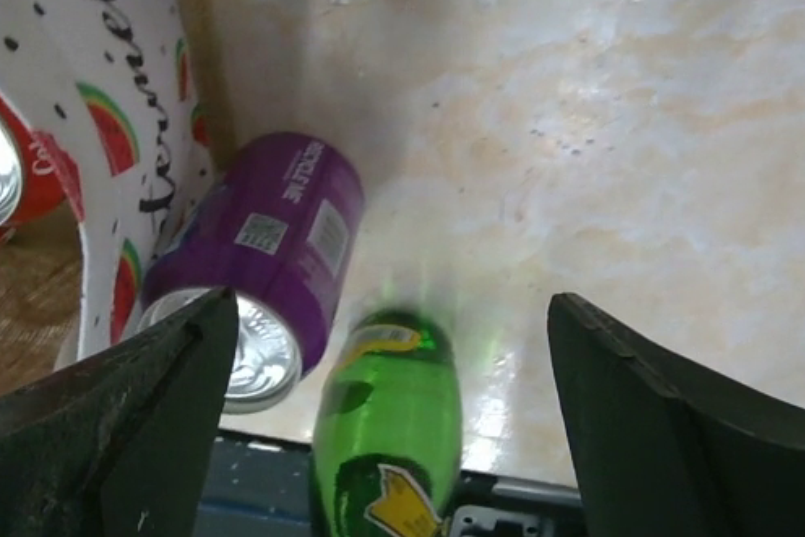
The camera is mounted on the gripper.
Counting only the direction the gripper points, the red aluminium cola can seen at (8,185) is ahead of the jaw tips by 0.04 meters.
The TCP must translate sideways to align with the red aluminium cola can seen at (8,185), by 0.11 meters to the left.
